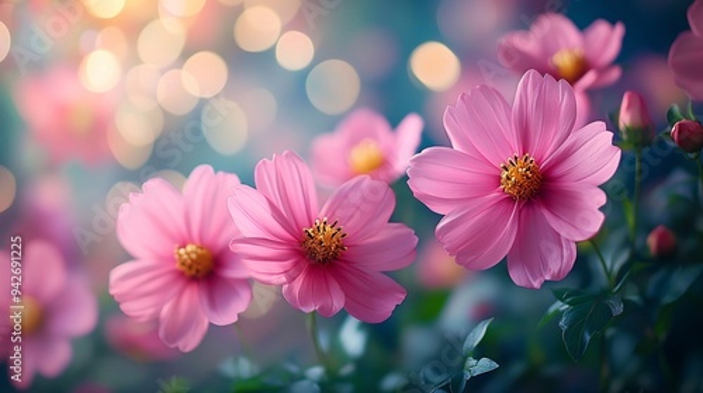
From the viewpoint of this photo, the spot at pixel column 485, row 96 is 16 inches away.
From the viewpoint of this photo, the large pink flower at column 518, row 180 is 16 inches away.
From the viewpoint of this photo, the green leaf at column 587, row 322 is 16 inches away.
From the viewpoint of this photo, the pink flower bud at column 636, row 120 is 17 inches away.
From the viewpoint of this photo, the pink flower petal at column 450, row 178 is 16 inches away.
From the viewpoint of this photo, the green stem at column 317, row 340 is 17 inches away.
